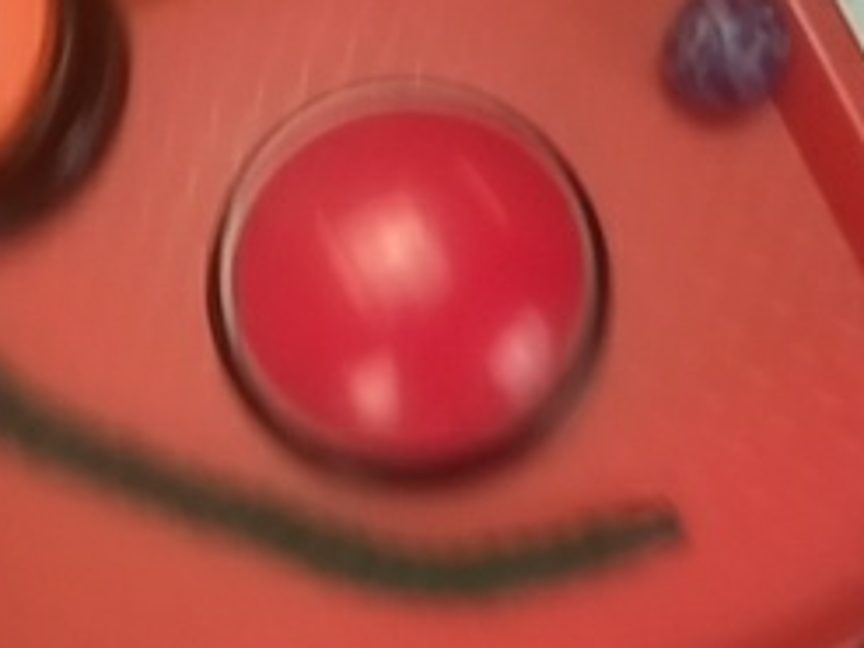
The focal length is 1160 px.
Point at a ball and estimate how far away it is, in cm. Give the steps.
Location: (729, 54)
Edge pixels: (662, 52), (788, 52)
Apparent span = 788 - 662 = 126 px
Physical span ≈ 2.6 cm
Distance from the camera = focal length × physical span / apparent span = 1160 × 2.6 / 126 = 23.9 cm
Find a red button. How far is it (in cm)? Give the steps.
Location: (404, 278)
Edge pixels: (218, 283), (603, 283)
Apparent span = 603 - 218 = 385 px
Physical span ≈ 8.1 cm
Distance from the camera = focal length × physical span / apparent span = 1160 × 8.1 / 385 = 24.4 cm
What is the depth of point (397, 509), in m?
0.263
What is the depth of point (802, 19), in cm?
25.0
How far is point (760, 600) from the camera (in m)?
0.258
